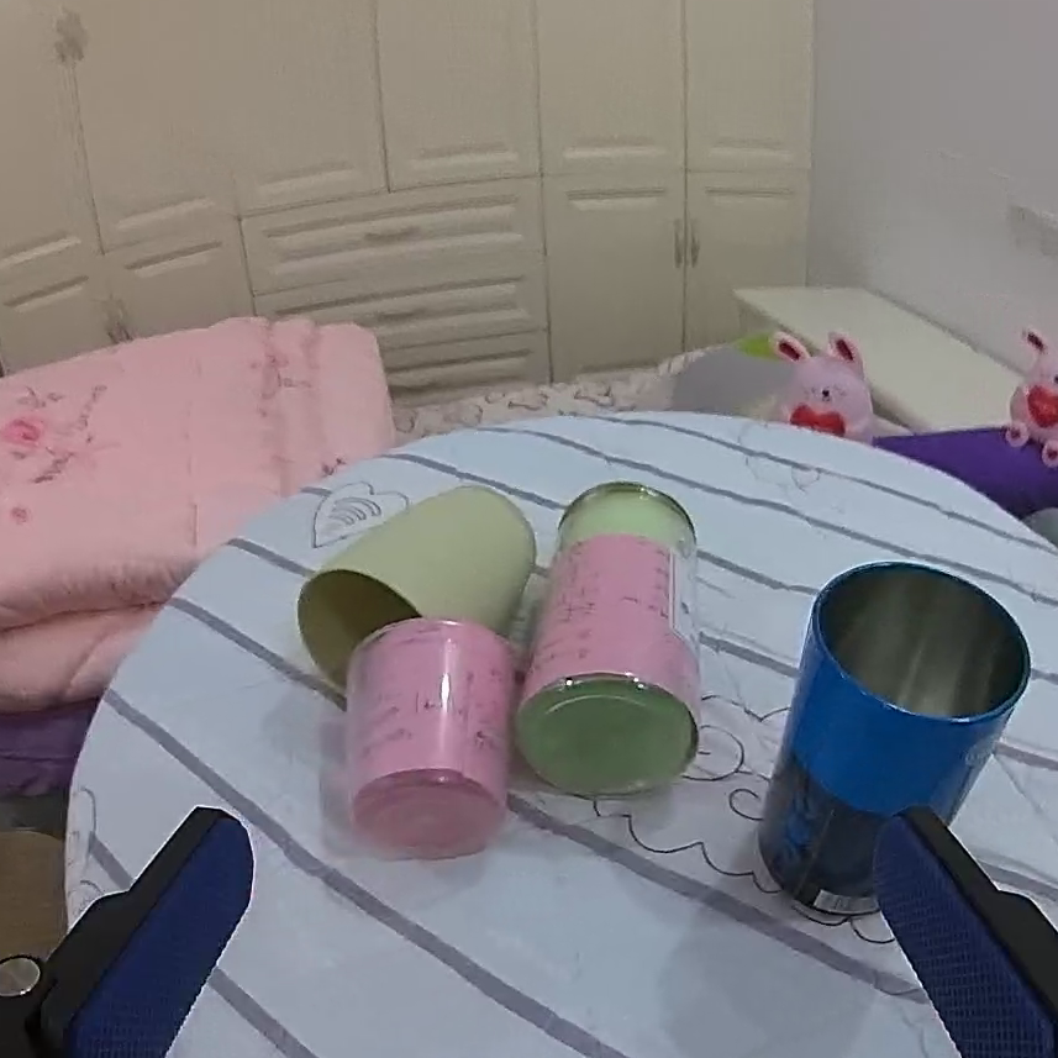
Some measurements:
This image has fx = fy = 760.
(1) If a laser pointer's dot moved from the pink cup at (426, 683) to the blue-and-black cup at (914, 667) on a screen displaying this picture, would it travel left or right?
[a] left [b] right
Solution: b
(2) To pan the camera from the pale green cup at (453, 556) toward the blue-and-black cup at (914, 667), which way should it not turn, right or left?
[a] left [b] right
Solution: a
